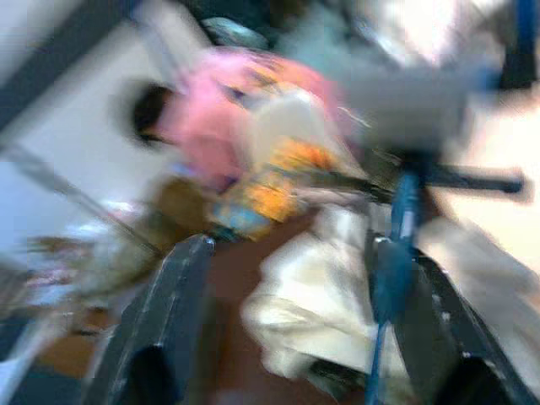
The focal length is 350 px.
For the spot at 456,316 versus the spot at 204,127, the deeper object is the spot at 204,127.
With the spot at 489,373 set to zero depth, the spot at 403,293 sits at 0.029 m.
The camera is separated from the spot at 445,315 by 0.073 m.
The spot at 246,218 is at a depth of 0.852 m.
